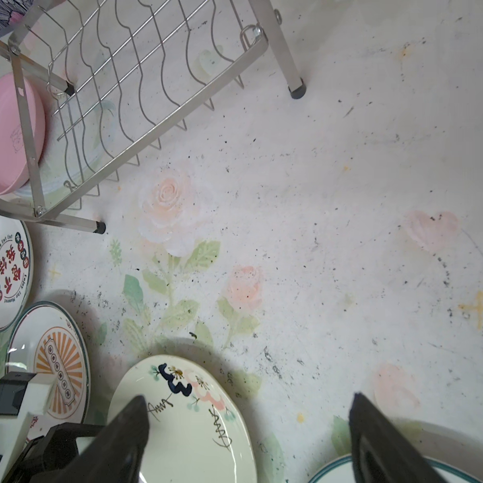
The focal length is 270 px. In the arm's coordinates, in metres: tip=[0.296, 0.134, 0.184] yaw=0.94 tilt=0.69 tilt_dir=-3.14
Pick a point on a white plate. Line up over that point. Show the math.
White plate: pixel (198, 431)
Going straight down, the gripper lands at: (328, 325)
Gap right in the picture ≈ -0.144 m
Gap up in the picture ≈ -0.119 m
Picture right, in the arm's axes = (cos(yaw), sin(yaw)) = (cos(0.94), sin(0.94)) = (0.590, 0.808)
Picture up, in the arm's axes = (-sin(yaw), cos(yaw)) = (-0.808, 0.590)
Move = gap right × picture right + gap up × picture up = -0.144 × (0.590, 0.808) + (-0.119) × (-0.808, 0.590) = (0.011, -0.187) m
Goal = tip + move = (0.296, 0.134) + (0.011, -0.187) = (0.307, -0.053) m
Length of the move = √(0.011² + (-0.187)²) = 0.187 m
Lined up before moving (within 0.02 m)? 0.187 ≥ 0.02, so no
